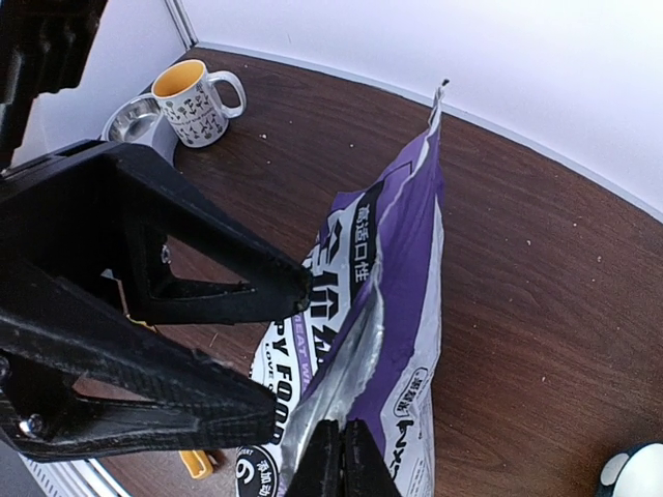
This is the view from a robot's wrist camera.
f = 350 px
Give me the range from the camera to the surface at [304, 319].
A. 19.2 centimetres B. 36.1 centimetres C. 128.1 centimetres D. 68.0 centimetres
A

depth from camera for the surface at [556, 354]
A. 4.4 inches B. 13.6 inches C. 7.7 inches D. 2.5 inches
B

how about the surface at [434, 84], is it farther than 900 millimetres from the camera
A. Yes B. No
B

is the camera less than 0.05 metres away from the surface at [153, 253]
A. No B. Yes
A

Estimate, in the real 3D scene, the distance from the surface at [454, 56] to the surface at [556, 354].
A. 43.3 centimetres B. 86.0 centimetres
A

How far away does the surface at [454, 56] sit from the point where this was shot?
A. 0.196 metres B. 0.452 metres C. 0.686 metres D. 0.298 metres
B

